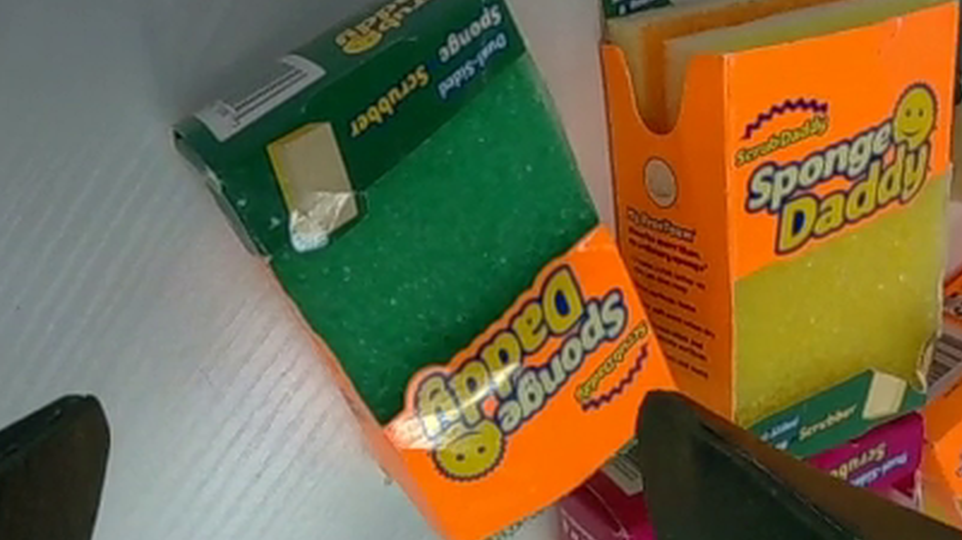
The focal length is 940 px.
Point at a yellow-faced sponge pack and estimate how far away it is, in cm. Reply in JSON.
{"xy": [778, 109], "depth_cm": 21.7}
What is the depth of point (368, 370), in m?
0.21
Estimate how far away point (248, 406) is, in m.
0.25
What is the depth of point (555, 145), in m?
0.20
